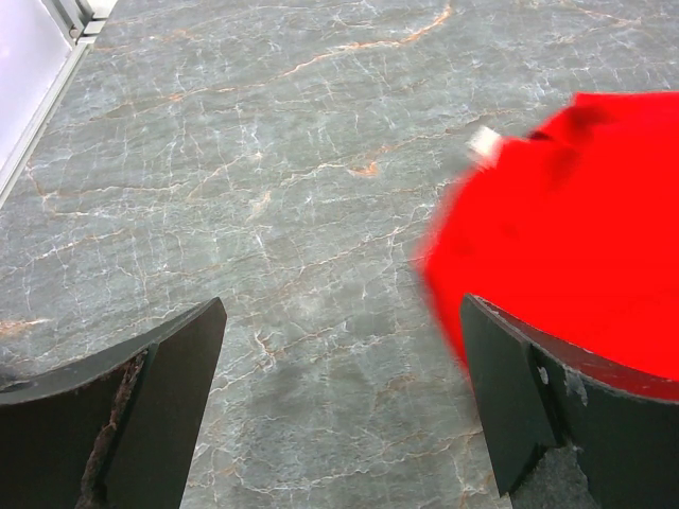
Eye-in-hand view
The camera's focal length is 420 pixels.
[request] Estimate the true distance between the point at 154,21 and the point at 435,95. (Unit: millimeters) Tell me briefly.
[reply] Roughly 294 millimetres.
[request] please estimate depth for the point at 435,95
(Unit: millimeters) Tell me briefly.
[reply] Close to 326 millimetres.
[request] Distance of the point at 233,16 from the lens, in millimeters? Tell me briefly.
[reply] Somewhere near 406 millimetres.
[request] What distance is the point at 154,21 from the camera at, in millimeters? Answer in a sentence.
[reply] The point at 154,21 sits about 410 millimetres away.
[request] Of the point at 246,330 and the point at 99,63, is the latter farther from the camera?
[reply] Yes.
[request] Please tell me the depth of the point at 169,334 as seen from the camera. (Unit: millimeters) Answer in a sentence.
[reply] That's 105 millimetres.
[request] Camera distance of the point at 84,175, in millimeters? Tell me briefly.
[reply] About 304 millimetres.
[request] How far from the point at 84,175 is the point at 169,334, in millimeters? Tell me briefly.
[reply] Around 260 millimetres.
